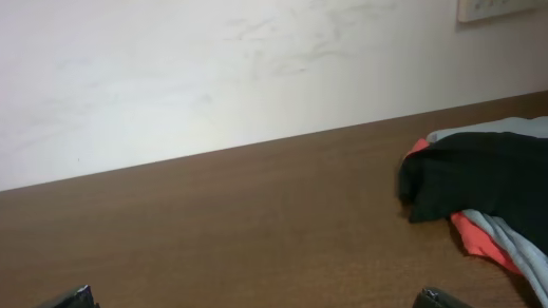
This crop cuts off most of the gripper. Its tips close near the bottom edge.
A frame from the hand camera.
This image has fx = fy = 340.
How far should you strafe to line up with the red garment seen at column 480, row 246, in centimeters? Right by 20.2 cm
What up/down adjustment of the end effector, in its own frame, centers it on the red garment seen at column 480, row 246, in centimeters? Down by 11.0 cm
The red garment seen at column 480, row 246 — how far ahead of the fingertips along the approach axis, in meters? Approximately 0.180 m
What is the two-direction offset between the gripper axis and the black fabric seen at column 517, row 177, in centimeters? Right by 26.2 cm; down by 6.9 cm
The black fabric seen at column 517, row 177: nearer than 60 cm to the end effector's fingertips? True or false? True
